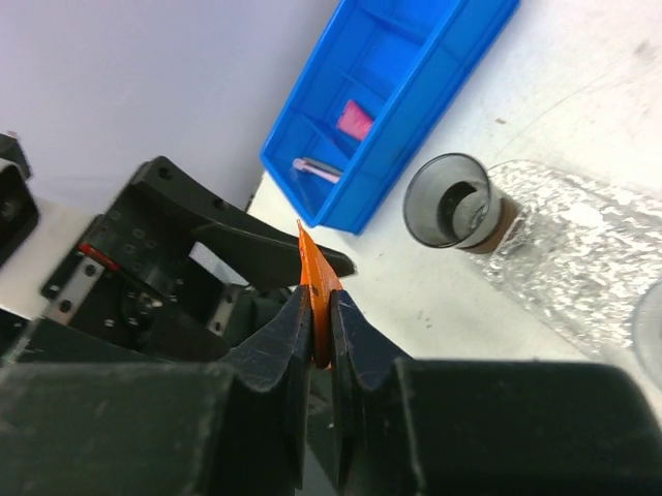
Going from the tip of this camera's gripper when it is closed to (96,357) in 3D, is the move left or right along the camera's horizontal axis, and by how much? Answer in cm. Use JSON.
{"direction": "left", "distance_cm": 9.1}

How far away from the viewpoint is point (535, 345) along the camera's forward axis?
375 millimetres

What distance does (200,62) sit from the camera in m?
0.67

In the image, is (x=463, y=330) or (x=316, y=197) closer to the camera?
(x=463, y=330)

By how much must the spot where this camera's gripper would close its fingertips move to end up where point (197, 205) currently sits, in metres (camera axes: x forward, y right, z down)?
(0.068, -0.067, -0.041)

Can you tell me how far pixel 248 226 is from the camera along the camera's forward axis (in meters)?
0.22

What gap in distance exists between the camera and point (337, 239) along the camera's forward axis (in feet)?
1.95

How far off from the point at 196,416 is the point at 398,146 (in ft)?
1.61

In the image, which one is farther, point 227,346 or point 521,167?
point 521,167

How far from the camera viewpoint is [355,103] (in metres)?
0.59

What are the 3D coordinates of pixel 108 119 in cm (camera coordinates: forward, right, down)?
(64.7, -35.4, -20.4)

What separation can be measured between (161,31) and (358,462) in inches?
28.37

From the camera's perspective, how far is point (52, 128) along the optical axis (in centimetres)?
61.3

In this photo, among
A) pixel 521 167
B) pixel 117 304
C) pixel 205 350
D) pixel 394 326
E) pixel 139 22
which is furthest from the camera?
pixel 139 22

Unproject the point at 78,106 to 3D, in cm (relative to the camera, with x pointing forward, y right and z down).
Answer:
(61.7, -38.4, -21.4)

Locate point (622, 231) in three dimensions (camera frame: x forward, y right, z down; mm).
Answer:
(337, 246, -12)

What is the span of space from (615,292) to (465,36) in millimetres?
298

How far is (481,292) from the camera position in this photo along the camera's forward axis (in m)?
0.42

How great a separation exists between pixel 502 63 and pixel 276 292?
0.44 metres

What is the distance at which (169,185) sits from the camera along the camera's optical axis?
213 millimetres

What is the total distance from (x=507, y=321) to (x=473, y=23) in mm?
314

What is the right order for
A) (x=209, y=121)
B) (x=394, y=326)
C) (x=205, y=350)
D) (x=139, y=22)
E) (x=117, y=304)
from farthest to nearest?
(x=209, y=121), (x=139, y=22), (x=394, y=326), (x=205, y=350), (x=117, y=304)

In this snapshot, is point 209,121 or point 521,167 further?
point 209,121

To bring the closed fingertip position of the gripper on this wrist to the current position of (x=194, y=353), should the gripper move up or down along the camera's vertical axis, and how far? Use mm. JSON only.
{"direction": "down", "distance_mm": 39}

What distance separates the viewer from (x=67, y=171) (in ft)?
2.15

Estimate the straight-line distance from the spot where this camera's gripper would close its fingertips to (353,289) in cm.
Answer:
41.1

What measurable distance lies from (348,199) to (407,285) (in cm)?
12.8
